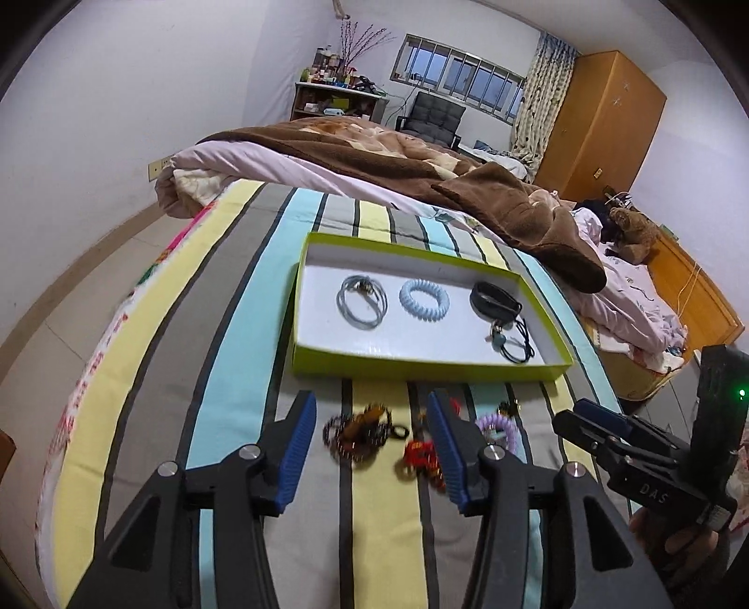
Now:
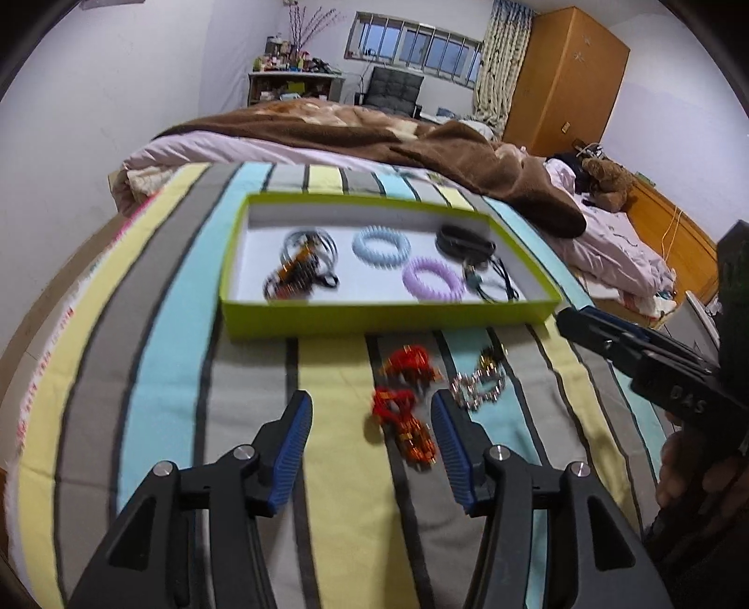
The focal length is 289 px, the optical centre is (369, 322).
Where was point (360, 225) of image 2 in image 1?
[406, 275]
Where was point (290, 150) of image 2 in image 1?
[338, 177]
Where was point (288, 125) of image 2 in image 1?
[335, 148]
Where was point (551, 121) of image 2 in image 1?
[585, 166]
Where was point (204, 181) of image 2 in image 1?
[258, 202]
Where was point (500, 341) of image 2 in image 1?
[515, 397]
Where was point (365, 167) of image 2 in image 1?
[409, 205]
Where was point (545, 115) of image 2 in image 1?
[579, 160]
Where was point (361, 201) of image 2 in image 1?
[409, 252]
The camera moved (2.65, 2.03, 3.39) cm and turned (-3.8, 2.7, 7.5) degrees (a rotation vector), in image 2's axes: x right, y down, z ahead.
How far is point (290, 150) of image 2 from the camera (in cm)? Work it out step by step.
Match in image 1: (338, 177)
Lens distortion: too large to triangulate
Depth: about 51.2 cm
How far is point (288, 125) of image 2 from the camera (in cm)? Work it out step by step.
Match in image 1: (335, 148)
Lens distortion: too large to triangulate
Depth: about 59.7 cm
